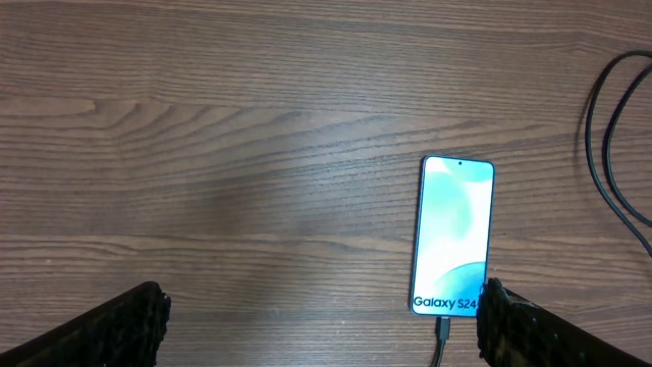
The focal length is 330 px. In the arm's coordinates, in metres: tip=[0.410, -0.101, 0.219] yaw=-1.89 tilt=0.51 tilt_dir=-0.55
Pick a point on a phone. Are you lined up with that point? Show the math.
Phone: pixel (453, 218)
Where the gripper would land: (295, 226)
Gap right in the image ≈ 0.158 m
Gap up in the image ≈ 0.009 m
Image right, in the arm's axes = (cos(yaw), sin(yaw)) = (cos(-1.89), sin(-1.89)) = (-0.314, -0.949)
Image up, in the arm's axes = (-sin(yaw), cos(yaw)) = (0.949, -0.314)
Move = gap right × image right + gap up × image up = 0.158 × (-0.314, -0.949) + 0.009 × (0.949, -0.314) = (-0.041, -0.153) m
Target = tip + move = (0.410, -0.101) + (-0.041, -0.153) = (0.369, -0.254) m
Distance to move = √((-0.041)² + (-0.153)²) = 0.158 m
Lined up (within 0.02 m)? 0.158 ≥ 0.02, so no
